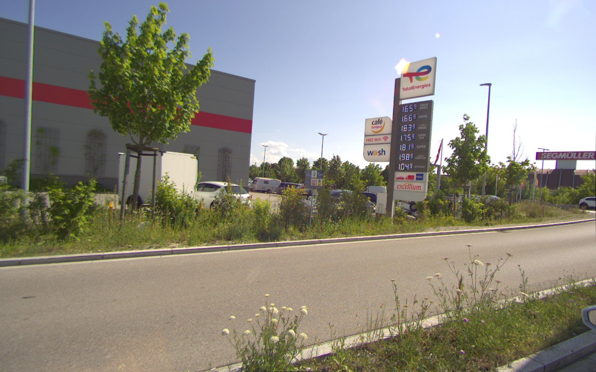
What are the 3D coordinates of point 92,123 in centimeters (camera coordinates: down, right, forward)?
(-388, -1299, 1906)

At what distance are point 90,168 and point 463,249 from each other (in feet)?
68.9

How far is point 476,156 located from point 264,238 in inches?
539

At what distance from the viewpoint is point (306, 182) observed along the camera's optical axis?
8502 mm

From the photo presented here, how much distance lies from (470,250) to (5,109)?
23424 millimetres

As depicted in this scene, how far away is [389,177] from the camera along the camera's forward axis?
41.6 feet

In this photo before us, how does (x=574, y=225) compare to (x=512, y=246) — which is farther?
(x=574, y=225)

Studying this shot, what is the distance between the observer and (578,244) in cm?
831

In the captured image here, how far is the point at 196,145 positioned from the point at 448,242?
1878 cm

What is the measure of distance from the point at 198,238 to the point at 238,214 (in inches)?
82.3

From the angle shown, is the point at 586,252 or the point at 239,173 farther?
the point at 239,173

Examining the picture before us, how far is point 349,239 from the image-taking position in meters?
7.57

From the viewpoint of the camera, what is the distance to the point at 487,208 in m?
16.6

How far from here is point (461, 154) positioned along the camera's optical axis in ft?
52.5

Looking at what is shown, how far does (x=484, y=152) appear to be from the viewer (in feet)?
53.2

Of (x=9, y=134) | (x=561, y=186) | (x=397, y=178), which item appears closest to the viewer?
(x=397, y=178)

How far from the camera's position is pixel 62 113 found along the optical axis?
1832 cm

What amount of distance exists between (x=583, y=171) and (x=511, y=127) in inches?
2076

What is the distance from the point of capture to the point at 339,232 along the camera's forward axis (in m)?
8.11

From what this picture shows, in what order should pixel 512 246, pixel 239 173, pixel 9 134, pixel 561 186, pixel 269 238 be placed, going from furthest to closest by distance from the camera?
1. pixel 561 186
2. pixel 239 173
3. pixel 9 134
4. pixel 512 246
5. pixel 269 238

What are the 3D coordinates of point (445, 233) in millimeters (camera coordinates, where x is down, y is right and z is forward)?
(1316, 4365, 9193)

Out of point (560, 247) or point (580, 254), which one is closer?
point (580, 254)

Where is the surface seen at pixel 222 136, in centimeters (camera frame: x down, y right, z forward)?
(-373, -590, 2311)
